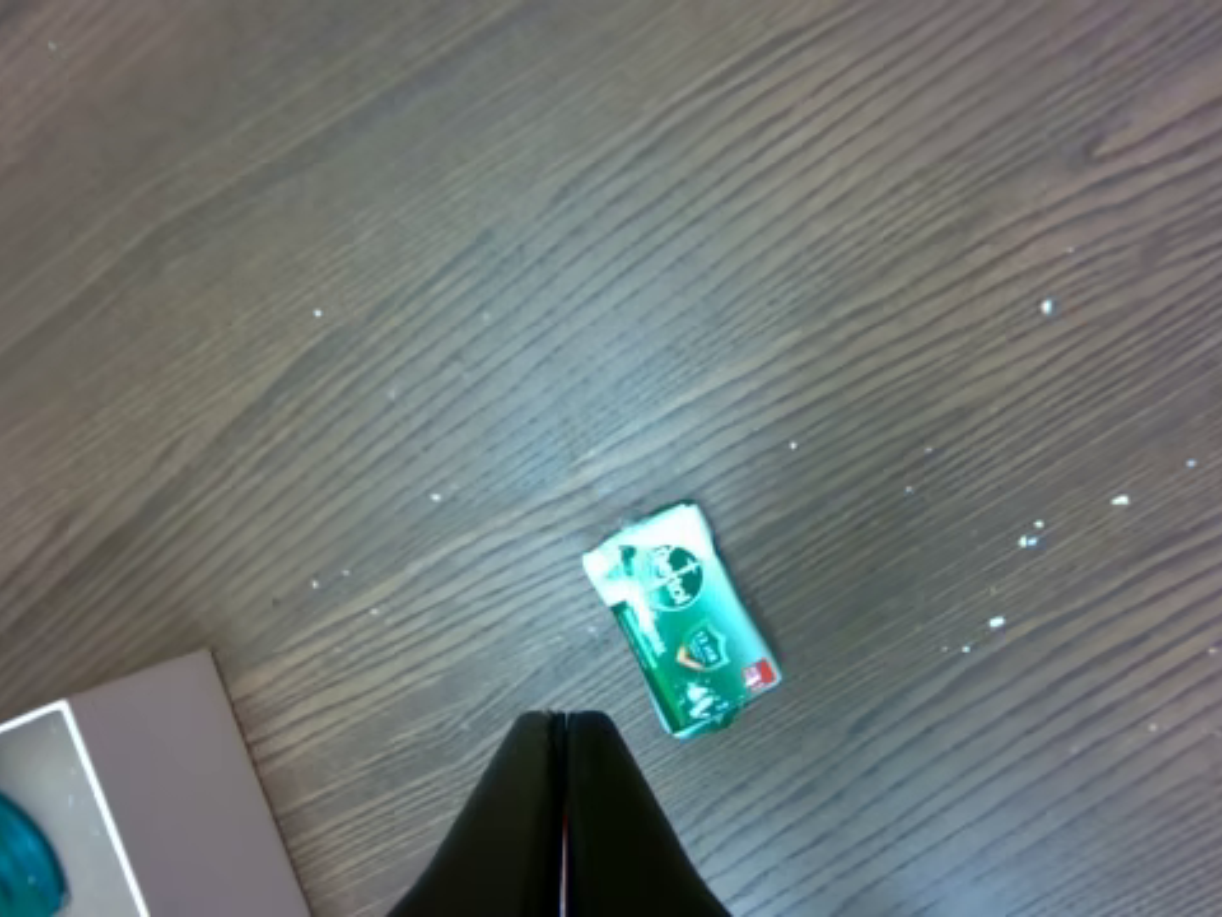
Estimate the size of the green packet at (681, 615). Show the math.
Actual size ~ 9.4 cm
Edges: (635, 523), (733, 719)
Apparent size = sqrt((733 - 635)**2 + (719 - 523)**2) = 219 px
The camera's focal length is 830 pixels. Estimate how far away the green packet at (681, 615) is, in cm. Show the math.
Depth = focal length * actual size / apparent size = 830 * 9.4 / 219 = 35.6 cm
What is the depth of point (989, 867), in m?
0.359
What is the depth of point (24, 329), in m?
0.439
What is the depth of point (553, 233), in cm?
39.6
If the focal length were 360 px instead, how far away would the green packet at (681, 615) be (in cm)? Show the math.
Depth = focal length * actual size / apparent size = 360 * 9.4 / 219 = 15.5 cm
